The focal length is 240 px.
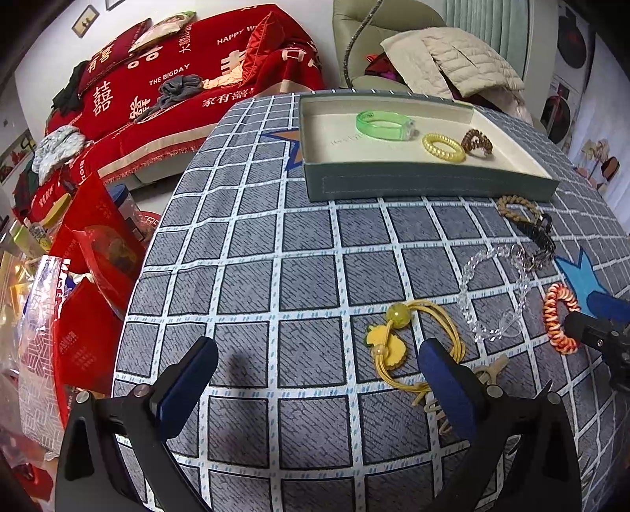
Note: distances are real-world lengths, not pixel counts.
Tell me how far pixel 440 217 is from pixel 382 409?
145 millimetres

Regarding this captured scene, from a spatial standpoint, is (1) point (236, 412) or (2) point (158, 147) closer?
(1) point (236, 412)

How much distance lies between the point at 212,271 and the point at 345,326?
0.095 metres

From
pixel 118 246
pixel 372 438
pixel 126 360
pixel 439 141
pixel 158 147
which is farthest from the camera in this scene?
pixel 158 147

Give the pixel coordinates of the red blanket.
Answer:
(177,83)

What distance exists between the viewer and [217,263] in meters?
0.158

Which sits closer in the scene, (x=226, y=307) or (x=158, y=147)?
(x=226, y=307)

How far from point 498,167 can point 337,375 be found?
0.298 m

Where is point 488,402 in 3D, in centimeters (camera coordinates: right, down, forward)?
(5.6, 4.4, 5.6)

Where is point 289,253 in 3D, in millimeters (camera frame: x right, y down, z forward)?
(-19, -11, 159)

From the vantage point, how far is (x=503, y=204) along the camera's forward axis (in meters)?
0.173

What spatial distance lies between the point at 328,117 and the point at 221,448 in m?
0.371

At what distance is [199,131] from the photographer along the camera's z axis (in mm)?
833

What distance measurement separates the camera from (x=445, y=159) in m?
0.216

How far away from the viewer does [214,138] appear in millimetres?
274

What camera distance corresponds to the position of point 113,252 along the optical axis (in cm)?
33.0

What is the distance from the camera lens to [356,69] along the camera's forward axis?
79.0cm

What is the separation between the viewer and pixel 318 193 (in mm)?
180
